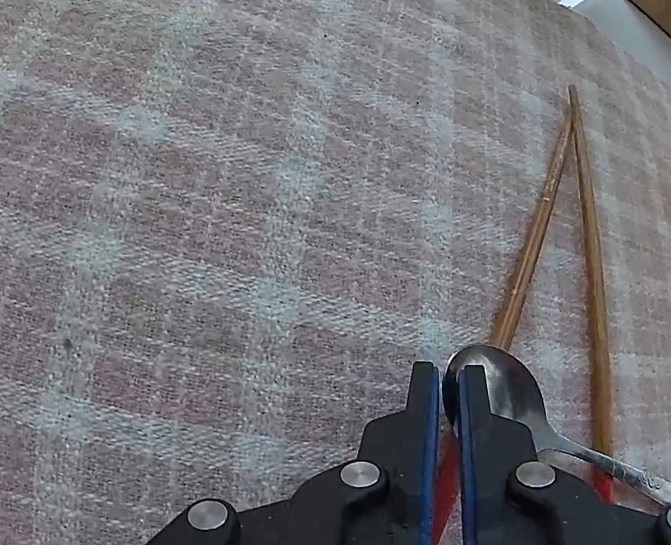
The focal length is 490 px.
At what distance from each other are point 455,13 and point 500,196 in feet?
0.31

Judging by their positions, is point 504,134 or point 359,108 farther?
point 504,134

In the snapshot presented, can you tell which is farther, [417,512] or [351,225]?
[351,225]

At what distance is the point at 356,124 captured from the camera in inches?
6.08

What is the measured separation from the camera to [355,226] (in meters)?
0.14

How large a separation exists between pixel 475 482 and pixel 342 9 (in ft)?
0.55

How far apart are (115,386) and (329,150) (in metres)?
0.09

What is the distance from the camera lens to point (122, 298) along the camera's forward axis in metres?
0.11

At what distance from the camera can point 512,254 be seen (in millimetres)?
164

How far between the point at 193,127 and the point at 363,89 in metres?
0.06

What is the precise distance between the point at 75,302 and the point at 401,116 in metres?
0.12

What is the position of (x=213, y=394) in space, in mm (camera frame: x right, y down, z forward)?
(-30, 29, 113)

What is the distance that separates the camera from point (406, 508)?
0.239ft

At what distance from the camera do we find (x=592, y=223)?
0.19 meters

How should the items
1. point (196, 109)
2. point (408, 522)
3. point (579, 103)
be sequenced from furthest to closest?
point (579, 103) → point (196, 109) → point (408, 522)

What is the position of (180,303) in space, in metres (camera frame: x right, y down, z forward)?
(-0.039, 0.008, 0.117)

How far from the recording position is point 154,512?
0.321 feet

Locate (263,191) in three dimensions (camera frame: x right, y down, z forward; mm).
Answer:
(-21, -22, 135)

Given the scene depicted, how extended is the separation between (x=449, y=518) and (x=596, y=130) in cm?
19.9

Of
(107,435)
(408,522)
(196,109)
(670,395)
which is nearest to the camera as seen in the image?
(408,522)

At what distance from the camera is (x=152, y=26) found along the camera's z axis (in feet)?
0.44

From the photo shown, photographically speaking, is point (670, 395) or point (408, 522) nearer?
point (408, 522)

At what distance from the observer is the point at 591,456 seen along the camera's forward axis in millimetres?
143
